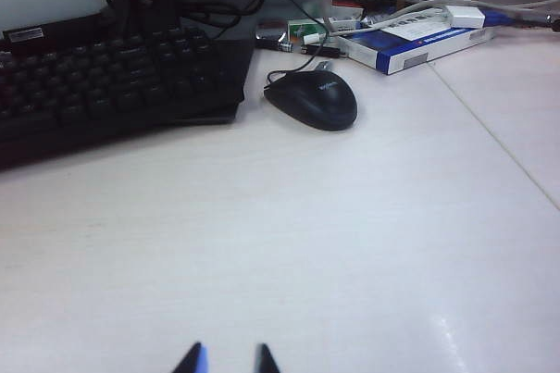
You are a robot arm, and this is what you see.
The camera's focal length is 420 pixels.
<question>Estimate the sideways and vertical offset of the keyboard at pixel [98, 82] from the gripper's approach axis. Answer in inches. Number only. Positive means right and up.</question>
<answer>-6.0, -1.2</answer>
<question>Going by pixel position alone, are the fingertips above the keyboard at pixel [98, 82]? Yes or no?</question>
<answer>No</answer>
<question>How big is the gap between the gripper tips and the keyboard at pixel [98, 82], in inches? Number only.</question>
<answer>13.9</answer>
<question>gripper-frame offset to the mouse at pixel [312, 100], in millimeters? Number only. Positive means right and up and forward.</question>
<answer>+44, -45, +314</answer>
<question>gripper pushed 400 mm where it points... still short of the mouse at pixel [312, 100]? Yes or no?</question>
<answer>No</answer>
